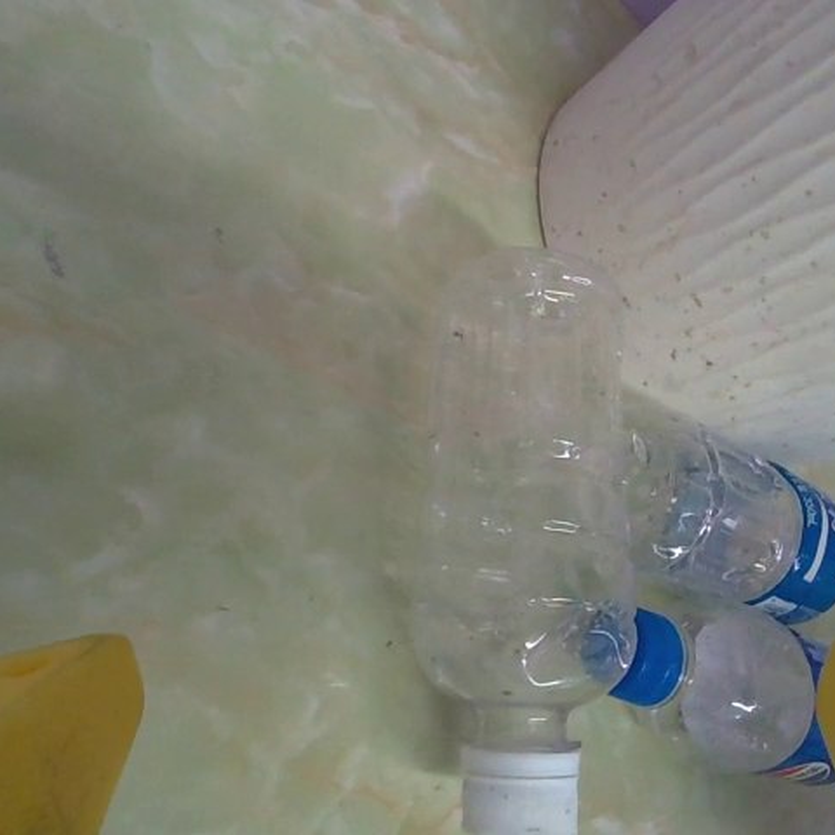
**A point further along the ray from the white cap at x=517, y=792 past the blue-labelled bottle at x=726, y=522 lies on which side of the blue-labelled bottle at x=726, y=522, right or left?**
right

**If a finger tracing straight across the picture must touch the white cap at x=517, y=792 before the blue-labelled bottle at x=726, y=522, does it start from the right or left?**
left

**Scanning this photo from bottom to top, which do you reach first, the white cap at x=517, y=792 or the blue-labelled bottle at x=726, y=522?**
the white cap

